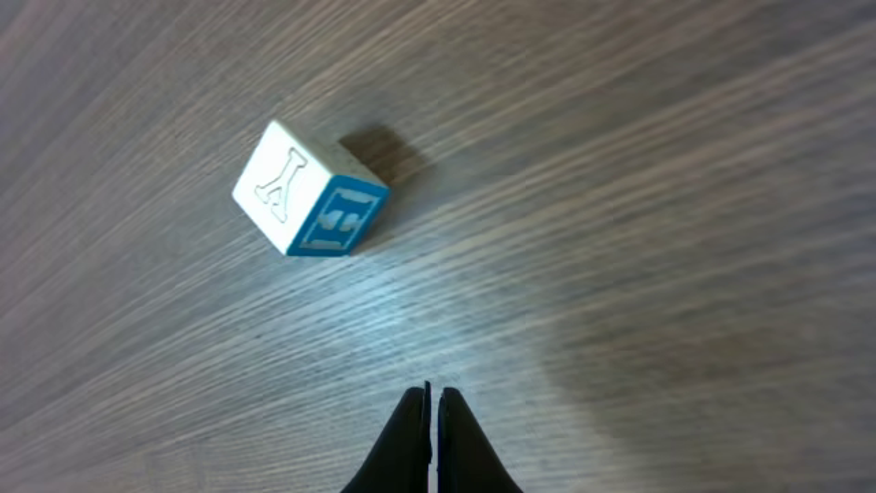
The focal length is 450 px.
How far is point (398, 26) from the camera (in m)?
0.147
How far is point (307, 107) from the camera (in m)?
0.163
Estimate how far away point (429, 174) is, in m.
0.140
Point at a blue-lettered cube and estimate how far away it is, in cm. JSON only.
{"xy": [308, 193], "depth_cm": 12.4}
